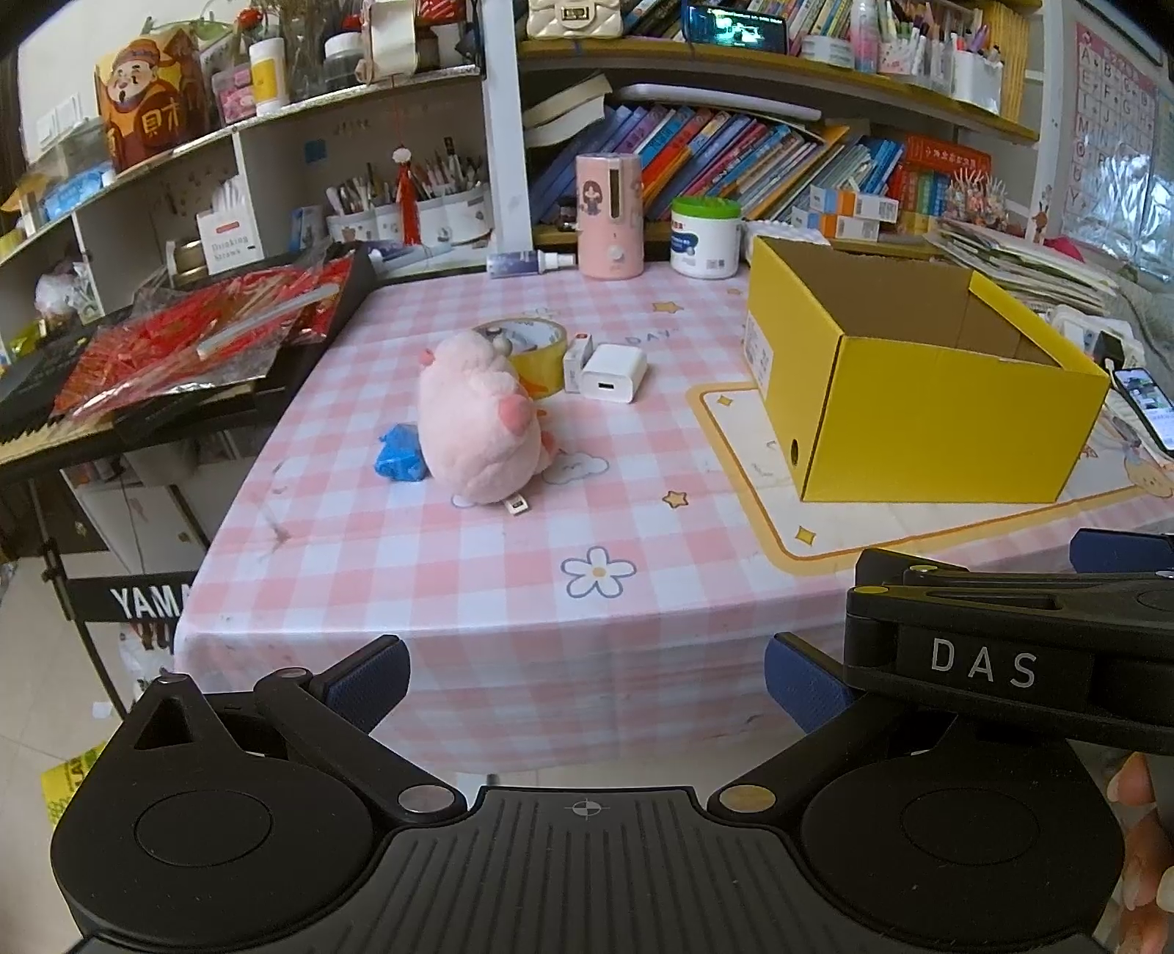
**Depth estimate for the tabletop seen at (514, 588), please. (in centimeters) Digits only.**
29.5

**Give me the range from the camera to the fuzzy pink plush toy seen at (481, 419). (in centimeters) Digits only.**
29.1

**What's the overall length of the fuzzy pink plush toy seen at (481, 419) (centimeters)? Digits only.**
11.1

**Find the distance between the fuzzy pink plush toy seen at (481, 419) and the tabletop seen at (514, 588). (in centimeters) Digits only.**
9.3

